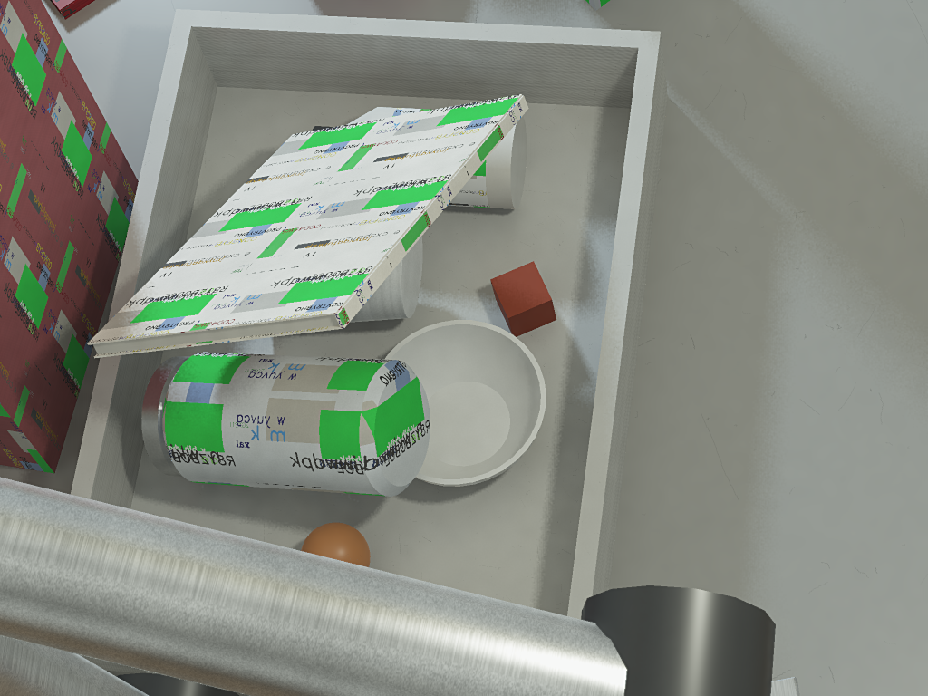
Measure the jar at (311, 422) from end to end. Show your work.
True span ≈ 16.5 cm
Opposite edges: (142, 412), (429, 430)
Span in pixels = √((429 - 142)² + (430 - 412)²) = 288 px
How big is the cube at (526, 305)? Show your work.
True span ≈ 3.9 cm
Opposite edges: (511, 270), (536, 328)
Span in pixels = √((536 - 511)² + (328 - 270)²) = 63 px
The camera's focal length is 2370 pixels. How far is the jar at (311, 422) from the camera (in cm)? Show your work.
Distance from the camera = focal length · true span / span in pixels = 2370 · 16.5 / 288 = 135.8 cm
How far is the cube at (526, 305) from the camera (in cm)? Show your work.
Distance from the camera = focal length · true span / span in pixels = 2370 · 3.9 / 63 = 146.7 cm
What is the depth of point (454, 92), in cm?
148.7
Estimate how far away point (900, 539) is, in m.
1.338
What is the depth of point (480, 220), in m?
1.455
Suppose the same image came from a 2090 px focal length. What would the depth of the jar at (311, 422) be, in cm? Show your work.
Distance from the camera = focal length · true span / span in pixels = 2090 · 16.5 / 288 = 119.7 cm
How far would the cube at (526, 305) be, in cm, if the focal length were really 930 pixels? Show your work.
Distance from the camera = focal length · true span / span in pixels = 930 · 3.9 / 63 = 57.6 cm
